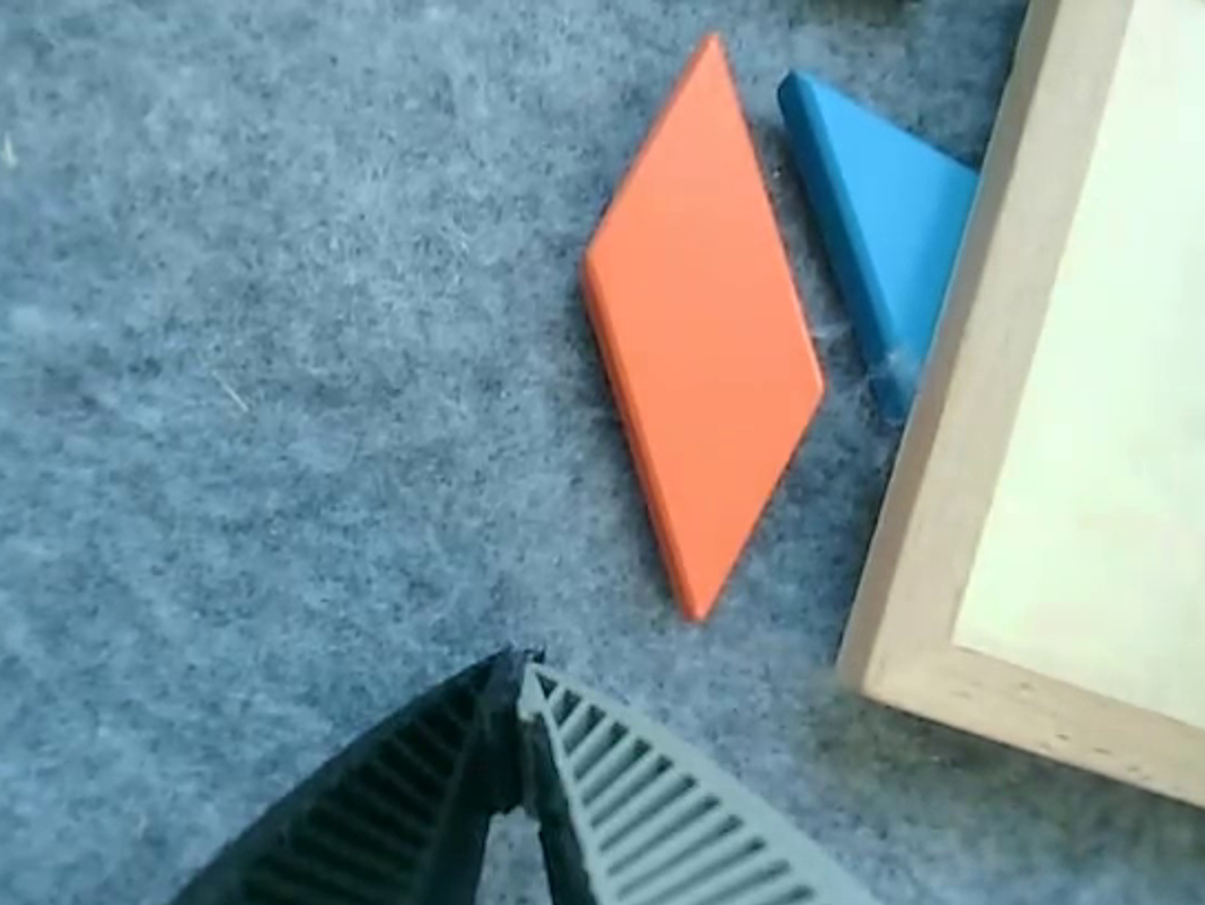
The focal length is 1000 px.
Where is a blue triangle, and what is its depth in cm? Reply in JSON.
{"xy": [883, 209], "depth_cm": 13.0}
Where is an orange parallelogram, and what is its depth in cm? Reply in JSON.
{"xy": [706, 366], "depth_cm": 12.6}
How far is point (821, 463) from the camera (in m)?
0.14
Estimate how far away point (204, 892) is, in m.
0.09
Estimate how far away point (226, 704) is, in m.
0.13
